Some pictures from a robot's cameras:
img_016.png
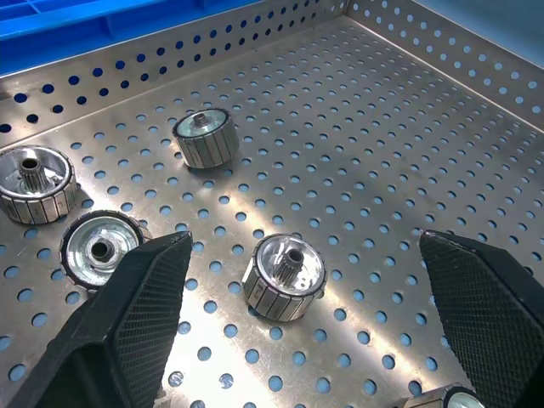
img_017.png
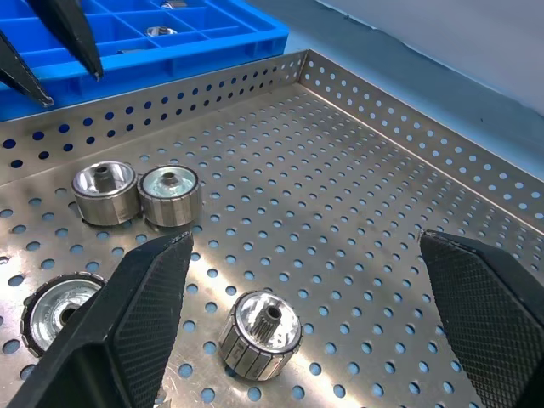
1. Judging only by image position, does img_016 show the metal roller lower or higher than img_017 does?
higher
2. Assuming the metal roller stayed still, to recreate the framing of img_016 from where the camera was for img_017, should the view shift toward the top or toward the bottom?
toward the bottom
